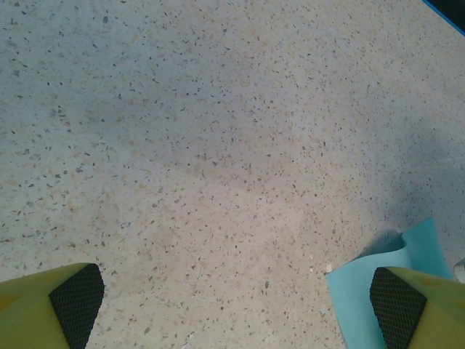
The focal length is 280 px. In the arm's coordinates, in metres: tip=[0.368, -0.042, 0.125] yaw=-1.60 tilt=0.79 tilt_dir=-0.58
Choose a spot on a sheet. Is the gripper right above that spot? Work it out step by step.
Sheet: pixel (363, 298)
Spot straight below the gripper: (159, 250)
Error right in the image ≈ 0.196 m
Error up in the image ≈ -0.052 m
Image right, in the arm's axes = (cos(yaw), sin(yaw)) = (cos(-1.60), sin(-1.60)) = (-0.029, -1.000)
Image up, in the arm's axes = (-sin(yaw), cos(yaw)) = (1.000, -0.029)
Move = error right × image right + error up × image up = 0.196 × (-0.029, -1.000) + (-0.052) × (1.000, -0.029) = (-0.058, -0.194) m
New position = tip + move = (0.368, -0.042) + (-0.058, -0.194) = (0.310, -0.236) m
Distance to move = √((-0.058)² + (-0.194)²) = 0.202 m
Lined up (within 0.02 m)? 0.202 ≥ 0.02, so no
